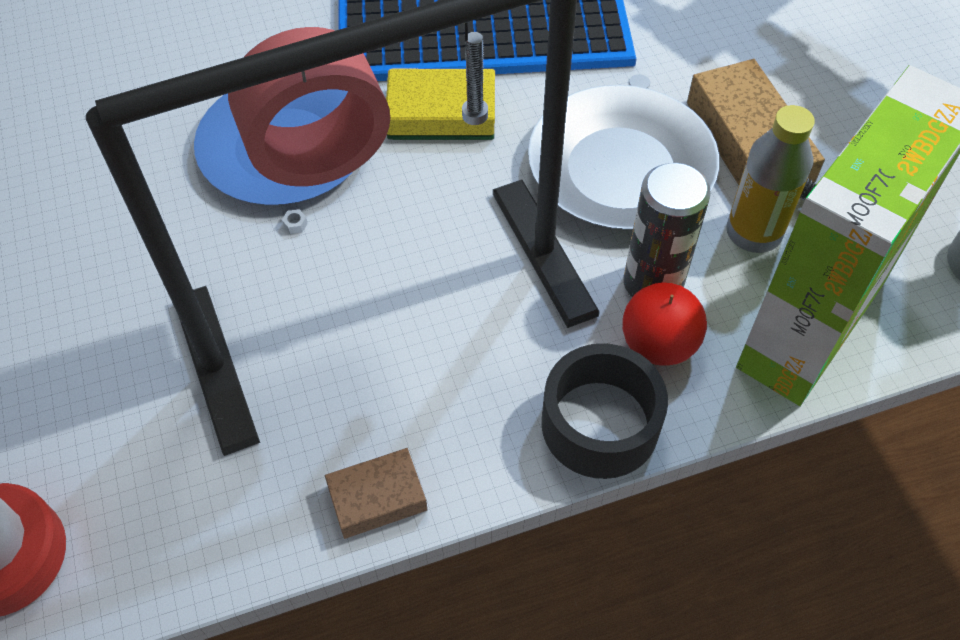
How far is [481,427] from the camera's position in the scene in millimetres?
821

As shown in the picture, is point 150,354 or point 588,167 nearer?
point 150,354

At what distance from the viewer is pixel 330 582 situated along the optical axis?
754mm

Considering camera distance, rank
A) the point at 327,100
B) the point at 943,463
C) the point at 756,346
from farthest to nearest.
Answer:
the point at 943,463, the point at 327,100, the point at 756,346

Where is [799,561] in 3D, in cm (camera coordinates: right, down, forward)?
(49.7, 37.6, 158.3)

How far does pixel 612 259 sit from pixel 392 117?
0.819ft

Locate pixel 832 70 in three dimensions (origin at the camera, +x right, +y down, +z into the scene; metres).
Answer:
(0.359, -0.254, 1.036)

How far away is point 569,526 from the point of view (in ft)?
5.300

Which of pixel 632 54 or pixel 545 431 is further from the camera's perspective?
pixel 632 54

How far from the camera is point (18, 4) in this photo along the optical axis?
109.6 centimetres

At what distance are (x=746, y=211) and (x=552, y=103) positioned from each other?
9.16 inches

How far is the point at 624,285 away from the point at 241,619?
416 mm

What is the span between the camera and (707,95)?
0.964 m

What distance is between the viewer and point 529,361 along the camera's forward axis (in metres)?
0.854

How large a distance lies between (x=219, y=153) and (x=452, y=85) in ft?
0.762

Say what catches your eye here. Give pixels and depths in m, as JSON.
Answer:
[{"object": "bottle", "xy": [772, 182], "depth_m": 0.834}]

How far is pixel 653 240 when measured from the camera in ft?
2.639

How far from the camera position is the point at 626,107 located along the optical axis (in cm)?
99.2
